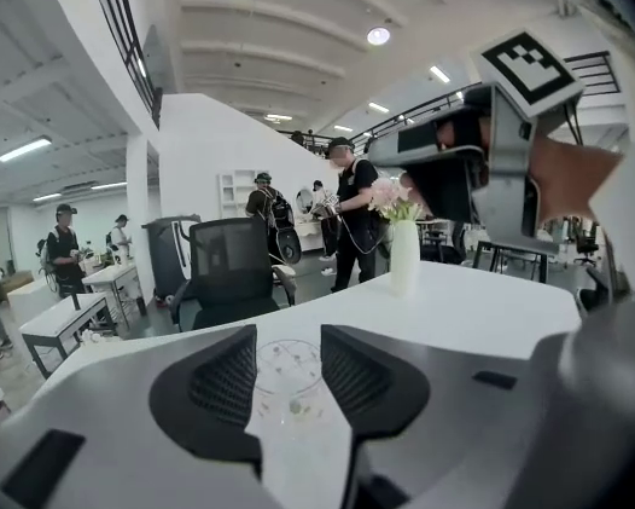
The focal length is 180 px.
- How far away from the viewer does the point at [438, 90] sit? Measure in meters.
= 5.14
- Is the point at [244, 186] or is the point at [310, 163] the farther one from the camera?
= point at [310, 163]
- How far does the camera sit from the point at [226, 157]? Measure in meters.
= 3.09
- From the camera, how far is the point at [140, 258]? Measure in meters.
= 1.95
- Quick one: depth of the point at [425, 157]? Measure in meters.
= 0.16
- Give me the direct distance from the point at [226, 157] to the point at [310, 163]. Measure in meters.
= 2.05
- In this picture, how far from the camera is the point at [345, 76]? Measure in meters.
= 5.49
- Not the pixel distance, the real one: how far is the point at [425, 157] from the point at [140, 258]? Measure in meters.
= 3.21
